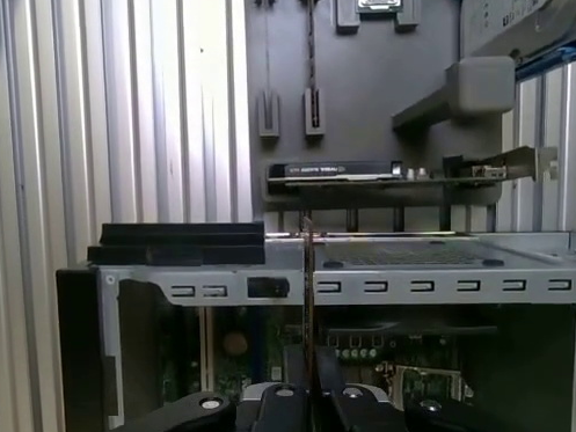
Operator: what depth is pixel 170,31 at
Use meters.
Robot: 0.37 meters.
Operator: Find the depth of pixel 97,86. Use meters.
Robot: 0.37 meters.
Operator: From where this photo was taken, how far away is pixel 320,104? Use meters.
Robot: 0.35 meters.
